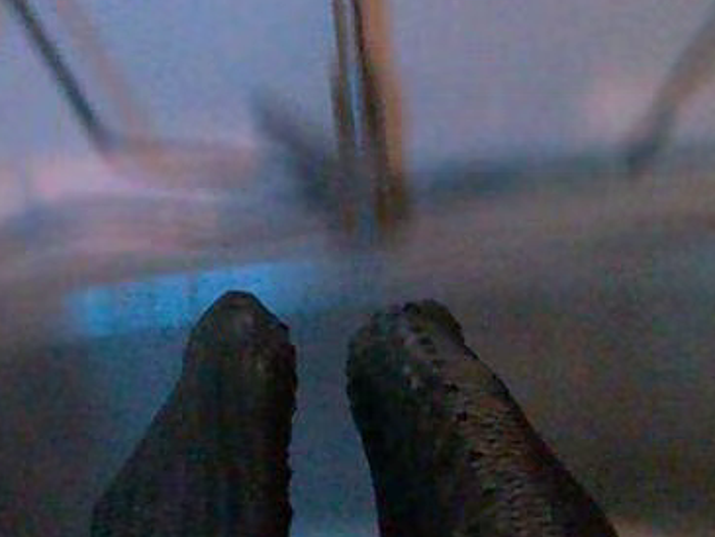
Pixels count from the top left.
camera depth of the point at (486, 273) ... 15.2 inches
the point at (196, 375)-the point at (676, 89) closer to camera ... the point at (196, 375)
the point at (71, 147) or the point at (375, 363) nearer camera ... the point at (375, 363)
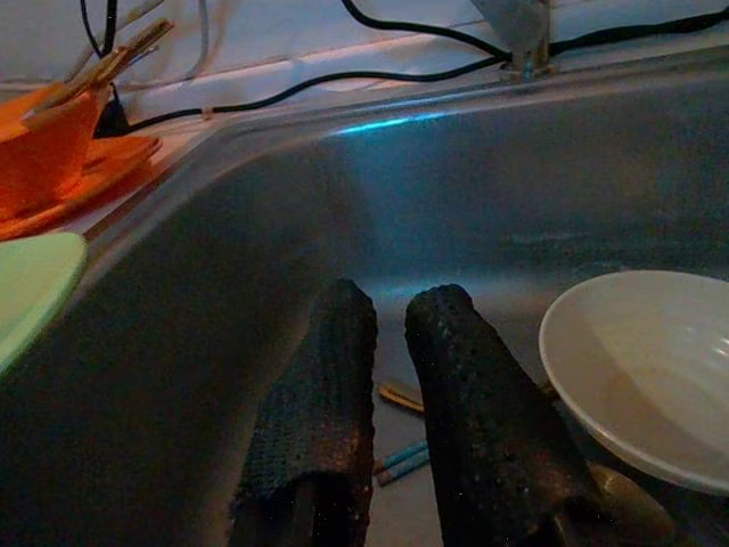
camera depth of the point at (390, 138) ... 13.8 inches
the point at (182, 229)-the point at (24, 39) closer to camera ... the point at (182, 229)
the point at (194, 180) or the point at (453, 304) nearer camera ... the point at (453, 304)
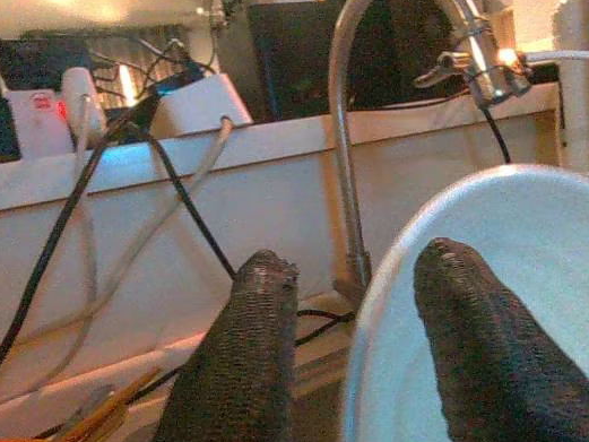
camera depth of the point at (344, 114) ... 17.7 inches
